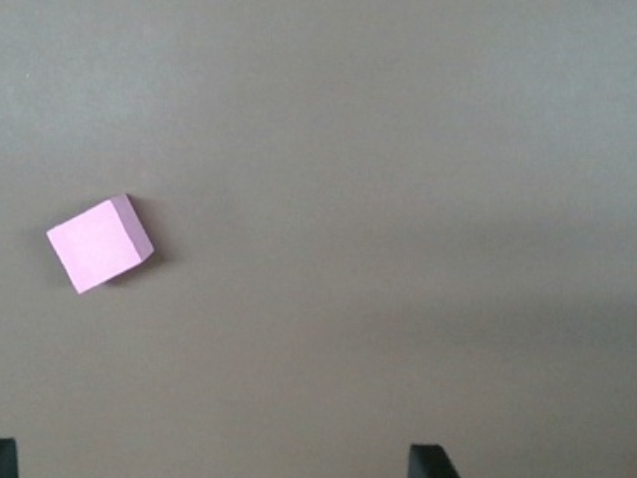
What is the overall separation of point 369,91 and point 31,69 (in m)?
0.30

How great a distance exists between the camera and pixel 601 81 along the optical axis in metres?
0.60

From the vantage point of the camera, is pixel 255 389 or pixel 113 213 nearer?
pixel 113 213

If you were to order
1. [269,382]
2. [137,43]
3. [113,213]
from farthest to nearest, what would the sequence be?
1. [269,382]
2. [137,43]
3. [113,213]

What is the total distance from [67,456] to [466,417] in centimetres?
38.5

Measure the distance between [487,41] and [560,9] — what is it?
69 mm

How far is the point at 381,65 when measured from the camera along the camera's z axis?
591 mm

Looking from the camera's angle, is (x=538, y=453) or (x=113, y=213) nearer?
(x=113, y=213)

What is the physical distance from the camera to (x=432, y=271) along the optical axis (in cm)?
62.1

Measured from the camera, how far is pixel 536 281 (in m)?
0.63

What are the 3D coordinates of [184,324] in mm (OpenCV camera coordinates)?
(-127, 80, 614)

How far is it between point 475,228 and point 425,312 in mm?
89

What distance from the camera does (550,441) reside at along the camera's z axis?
652mm

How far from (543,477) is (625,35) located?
0.41 m

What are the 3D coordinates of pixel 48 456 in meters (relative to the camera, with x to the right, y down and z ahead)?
(-0.263, 0.212, 0.625)

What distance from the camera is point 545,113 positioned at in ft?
1.99

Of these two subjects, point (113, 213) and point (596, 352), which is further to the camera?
point (596, 352)

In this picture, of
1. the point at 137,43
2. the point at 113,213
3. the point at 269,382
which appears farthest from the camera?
the point at 269,382

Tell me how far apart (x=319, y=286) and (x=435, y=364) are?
13.1 cm

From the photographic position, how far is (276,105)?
59.0 centimetres

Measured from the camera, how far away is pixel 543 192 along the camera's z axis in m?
0.62

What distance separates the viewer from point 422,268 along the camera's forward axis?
0.62 m

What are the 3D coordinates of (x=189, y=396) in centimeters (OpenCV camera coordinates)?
(-12.4, 15.0, 62.4)
